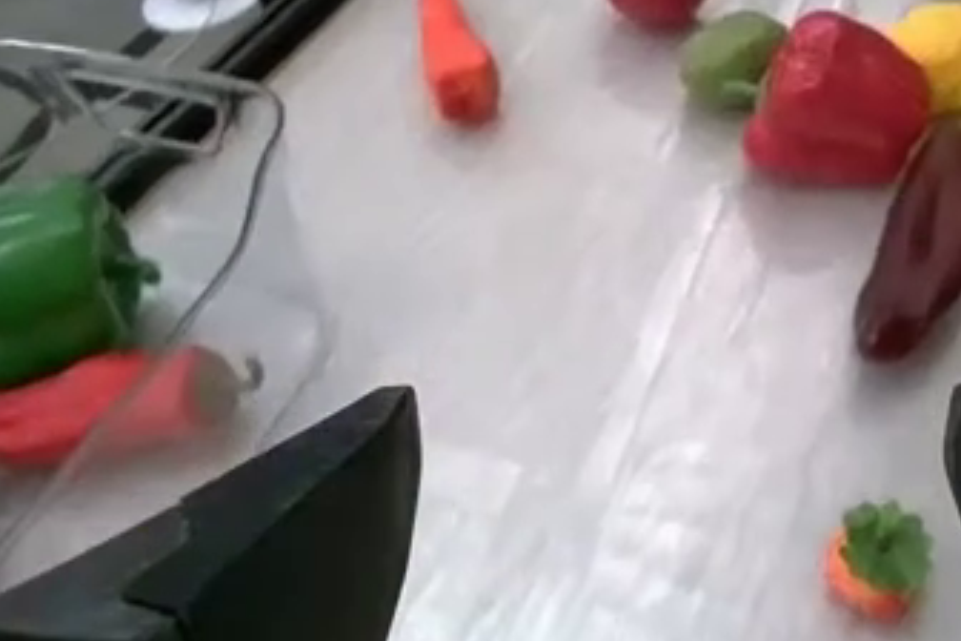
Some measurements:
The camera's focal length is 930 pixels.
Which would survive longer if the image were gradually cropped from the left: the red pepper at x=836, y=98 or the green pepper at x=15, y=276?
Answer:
The red pepper.
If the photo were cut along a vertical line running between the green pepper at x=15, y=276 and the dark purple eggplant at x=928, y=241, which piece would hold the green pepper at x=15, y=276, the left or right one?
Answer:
Left.
